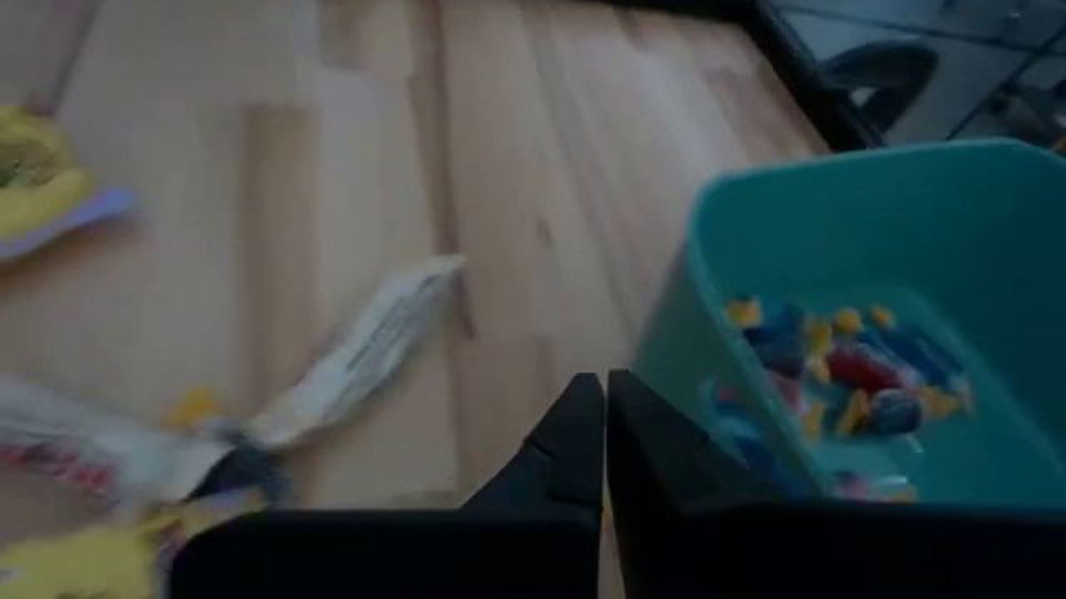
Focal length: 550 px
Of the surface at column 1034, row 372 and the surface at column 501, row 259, the surface at column 1034, row 372 is higher.
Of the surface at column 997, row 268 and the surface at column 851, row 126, the surface at column 851, row 126 is lower.
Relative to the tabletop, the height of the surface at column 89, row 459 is 1.9 cm.
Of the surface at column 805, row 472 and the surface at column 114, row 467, the surface at column 805, row 472 is higher.
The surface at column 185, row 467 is 1.7 cm above the tabletop.
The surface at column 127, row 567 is 1.5 cm above the tabletop.
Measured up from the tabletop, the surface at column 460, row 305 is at 0.0 cm.
